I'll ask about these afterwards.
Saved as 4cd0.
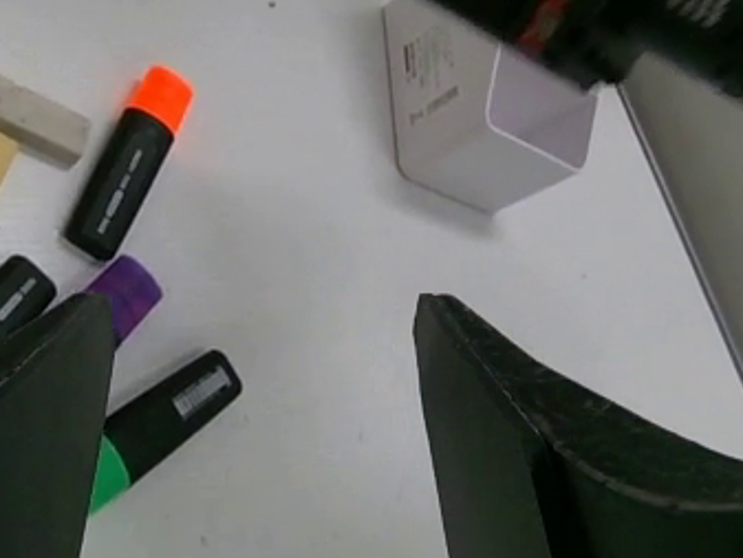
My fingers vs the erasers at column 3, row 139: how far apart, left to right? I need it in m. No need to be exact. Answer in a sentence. Measured left/right from the fingertips, the erasers at column 3, row 139 sits 0.11 metres to the left.
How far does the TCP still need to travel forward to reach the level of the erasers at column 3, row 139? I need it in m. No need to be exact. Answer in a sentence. Depth-wise, along the approach, the erasers at column 3, row 139 lies in front of the fingers by 0.17 metres.
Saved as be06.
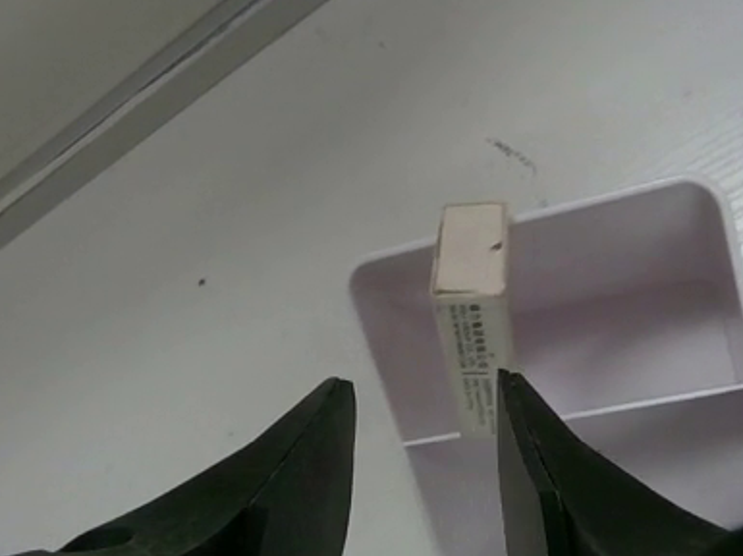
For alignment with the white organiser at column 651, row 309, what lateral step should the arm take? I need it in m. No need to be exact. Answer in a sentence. The left-right offset of the white organiser at column 651, row 309 with respect to the end effector is 0.08 metres to the right.
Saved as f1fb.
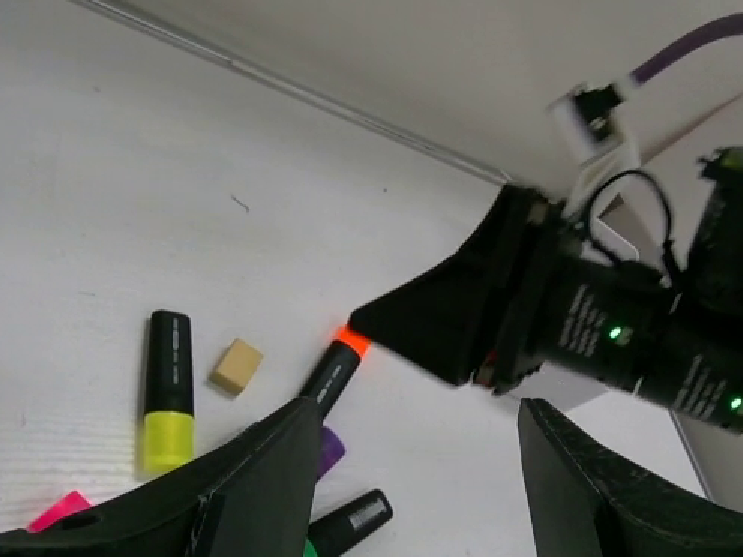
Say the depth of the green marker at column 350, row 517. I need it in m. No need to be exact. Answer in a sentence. The green marker at column 350, row 517 is at a depth of 0.38 metres.
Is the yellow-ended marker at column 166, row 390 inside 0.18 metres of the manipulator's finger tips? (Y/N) N
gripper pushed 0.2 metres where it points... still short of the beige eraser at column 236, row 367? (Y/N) N
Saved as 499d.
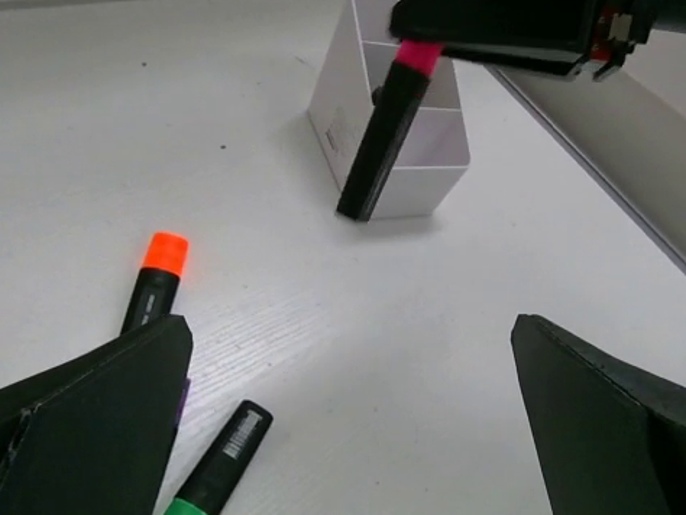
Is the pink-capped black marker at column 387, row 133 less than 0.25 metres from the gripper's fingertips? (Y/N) Y
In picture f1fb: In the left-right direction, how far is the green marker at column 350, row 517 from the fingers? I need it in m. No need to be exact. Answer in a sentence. The TCP must translate sideways to align with the green marker at column 350, row 517, by 0.05 metres to the left.
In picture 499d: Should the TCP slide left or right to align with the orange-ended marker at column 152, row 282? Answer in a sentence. The orange-ended marker at column 152, row 282 is positioned to the gripper's left.
